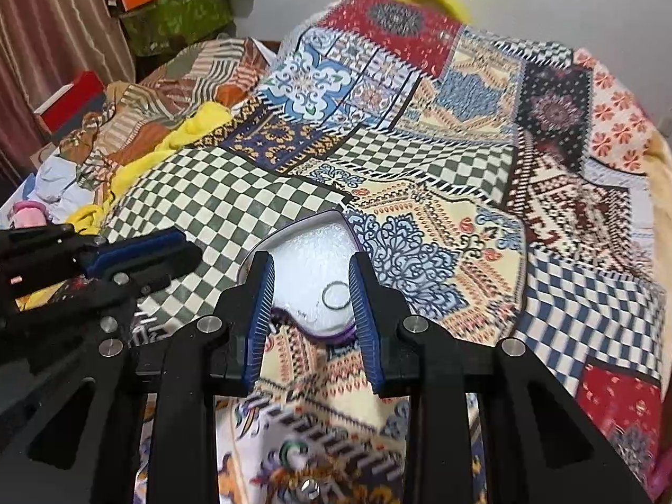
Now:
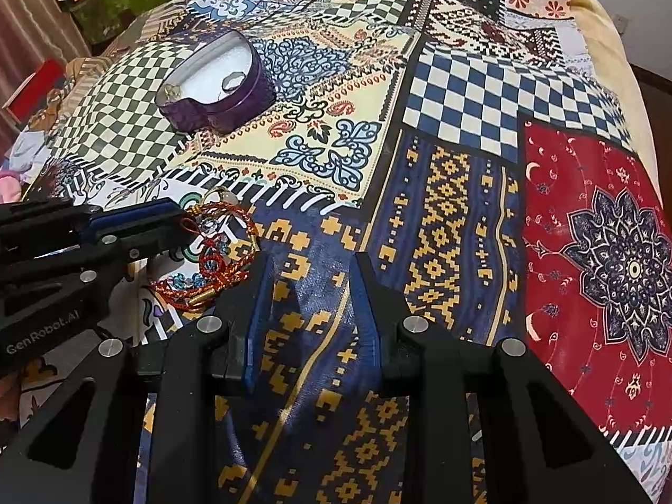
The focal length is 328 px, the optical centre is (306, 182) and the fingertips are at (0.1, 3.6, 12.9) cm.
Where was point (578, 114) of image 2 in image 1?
[630, 349]
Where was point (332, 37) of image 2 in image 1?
[437, 220]
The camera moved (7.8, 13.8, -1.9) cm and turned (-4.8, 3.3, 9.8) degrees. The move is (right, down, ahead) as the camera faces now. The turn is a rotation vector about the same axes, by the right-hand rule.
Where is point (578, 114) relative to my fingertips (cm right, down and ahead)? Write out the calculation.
Match in image 1: (630, 349)
Lens distortion: too large to triangulate
Depth by eye: about 19.2 cm
Right of the camera: about 21.9 cm
Down from the camera: about -5.5 cm
Offset = (right, down, depth) - fingertips = (21.9, -5.5, 19.2) - (0.1, 3.6, 12.9) = (21.8, -9.1, 6.3) cm
Between the fingers? no
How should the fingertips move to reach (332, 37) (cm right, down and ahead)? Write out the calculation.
Match in image 1: (437, 220)
Lens distortion: too large to triangulate
Depth by eye: about 30.8 cm
Right of the camera: about 2.7 cm
Down from the camera: about -14.6 cm
Offset = (right, down, depth) - fingertips = (2.7, -14.6, 30.8) - (0.1, 3.6, 12.9) = (2.6, -18.2, 17.9) cm
Between the fingers? no
